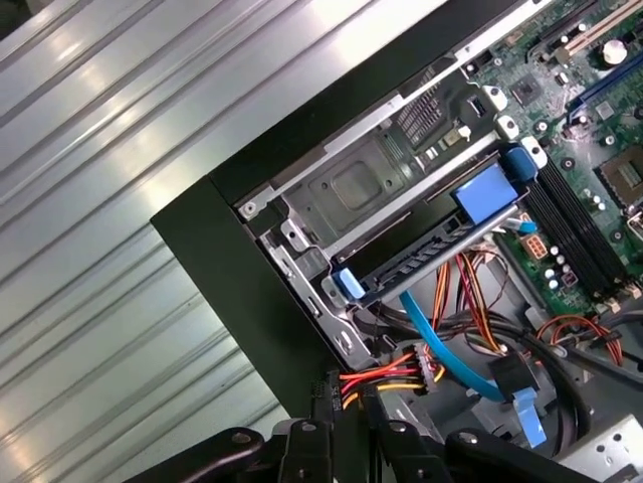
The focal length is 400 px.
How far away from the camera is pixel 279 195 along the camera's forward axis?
19.7cm

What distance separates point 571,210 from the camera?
332 millimetres

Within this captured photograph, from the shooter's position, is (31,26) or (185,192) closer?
(185,192)

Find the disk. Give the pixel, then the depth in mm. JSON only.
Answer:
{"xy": [421, 260], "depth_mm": 211}

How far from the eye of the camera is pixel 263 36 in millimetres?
356

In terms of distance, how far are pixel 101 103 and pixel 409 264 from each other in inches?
12.67

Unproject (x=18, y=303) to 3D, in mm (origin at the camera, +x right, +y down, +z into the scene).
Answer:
(-284, 53, 369)

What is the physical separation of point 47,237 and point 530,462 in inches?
16.29

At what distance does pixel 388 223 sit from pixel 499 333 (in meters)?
0.167

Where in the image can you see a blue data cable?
(435,345)

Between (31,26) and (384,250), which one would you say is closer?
(384,250)

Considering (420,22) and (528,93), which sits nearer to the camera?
(420,22)

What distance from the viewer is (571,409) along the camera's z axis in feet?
0.841

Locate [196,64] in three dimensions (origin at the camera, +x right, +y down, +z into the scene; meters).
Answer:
(-0.114, -0.165, 0.358)

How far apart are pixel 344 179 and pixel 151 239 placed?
186 mm

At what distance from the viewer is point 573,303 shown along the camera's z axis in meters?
0.340

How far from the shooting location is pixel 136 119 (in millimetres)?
361

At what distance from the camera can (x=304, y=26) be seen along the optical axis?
0.355 meters

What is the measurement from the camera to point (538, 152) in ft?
0.656
